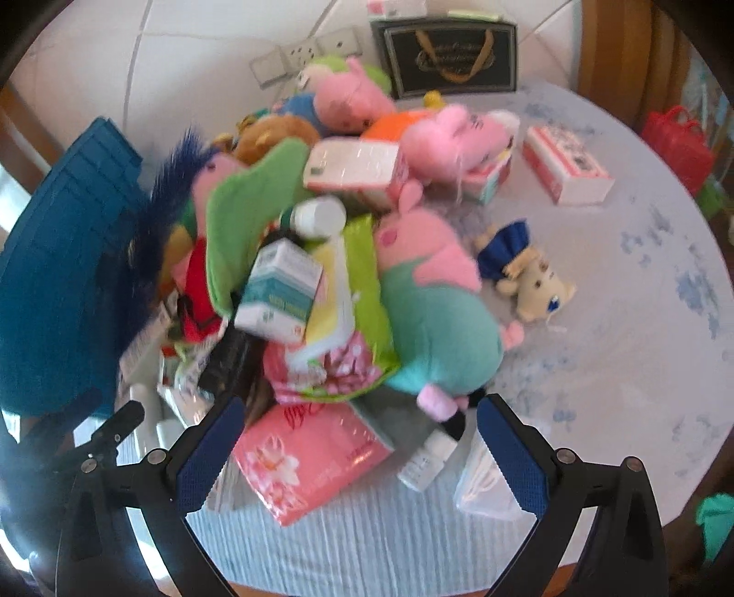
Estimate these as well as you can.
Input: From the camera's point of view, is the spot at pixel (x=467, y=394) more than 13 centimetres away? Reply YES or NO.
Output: YES
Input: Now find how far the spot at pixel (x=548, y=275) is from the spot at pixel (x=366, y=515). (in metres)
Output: Somewhere around 0.269 metres.
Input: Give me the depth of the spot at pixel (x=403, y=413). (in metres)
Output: I'd say 0.239 metres.
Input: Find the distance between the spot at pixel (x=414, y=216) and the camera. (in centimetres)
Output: The spot at pixel (x=414, y=216) sits about 23.7 centimetres away.
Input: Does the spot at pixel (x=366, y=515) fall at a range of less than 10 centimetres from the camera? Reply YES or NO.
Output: NO
